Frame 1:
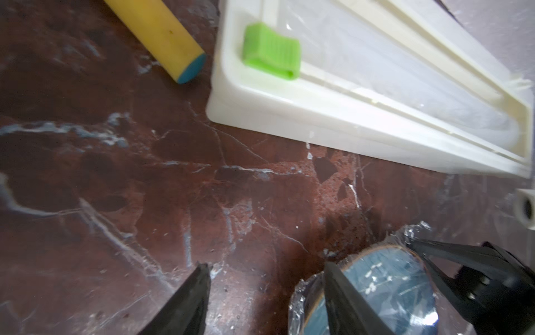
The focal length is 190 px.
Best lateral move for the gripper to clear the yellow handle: right.
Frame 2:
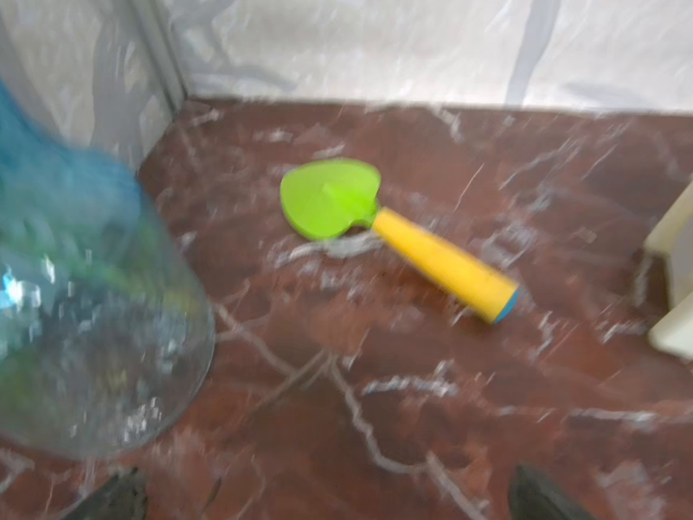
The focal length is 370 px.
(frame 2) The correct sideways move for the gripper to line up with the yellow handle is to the right.
